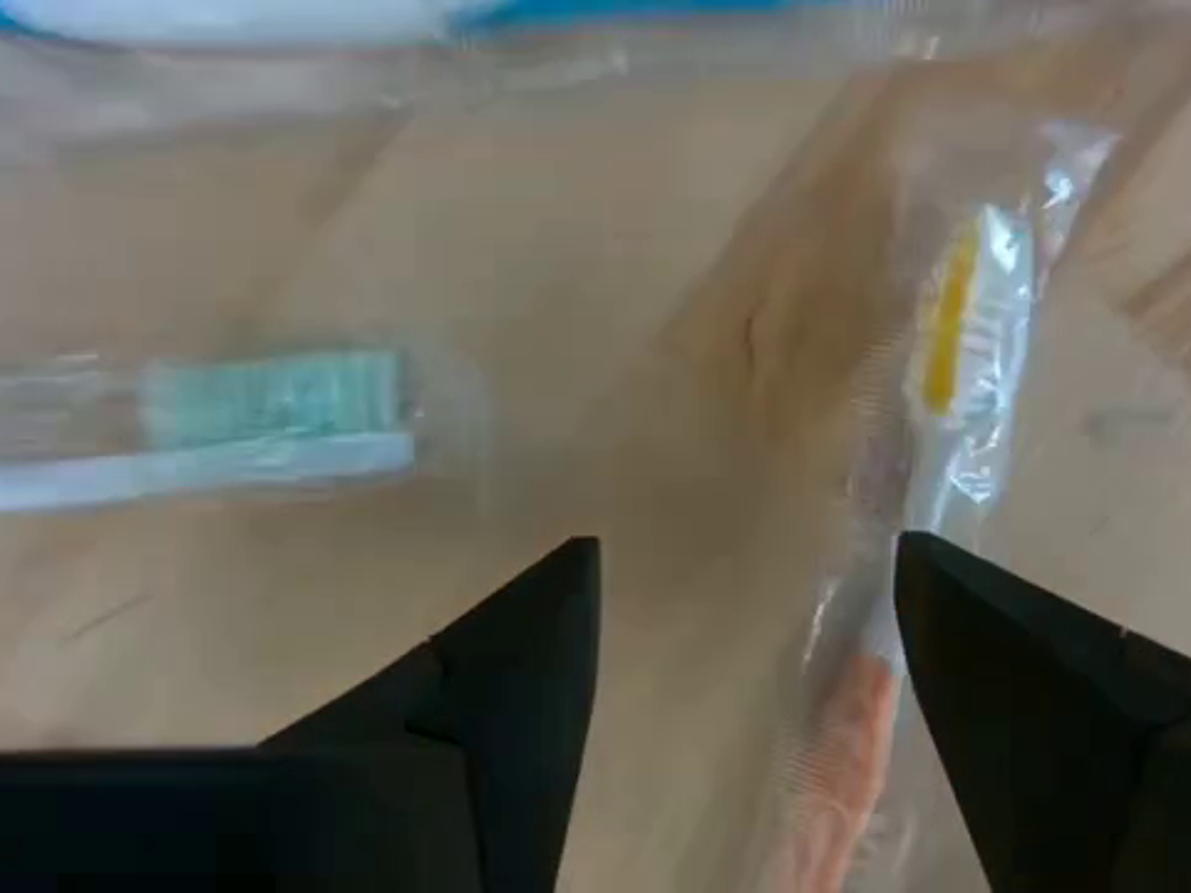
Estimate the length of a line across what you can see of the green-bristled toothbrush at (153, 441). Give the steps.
Real size ≈ 1.6 cm
Edge pixels: (146, 371), (159, 492)
Size in the image = √((159 − 146)² + (492 − 371)²) = 122 px
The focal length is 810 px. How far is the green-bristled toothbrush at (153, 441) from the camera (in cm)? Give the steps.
Distance = focal length × real size / size in the image = 810 × 1.6 / 122 = 10.6 cm
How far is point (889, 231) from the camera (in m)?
0.113
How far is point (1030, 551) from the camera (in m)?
0.123
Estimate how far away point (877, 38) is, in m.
0.109
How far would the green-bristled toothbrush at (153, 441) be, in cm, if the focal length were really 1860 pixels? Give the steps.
Distance = focal length × real size / size in the image = 1860 × 1.6 / 122 = 24.4 cm
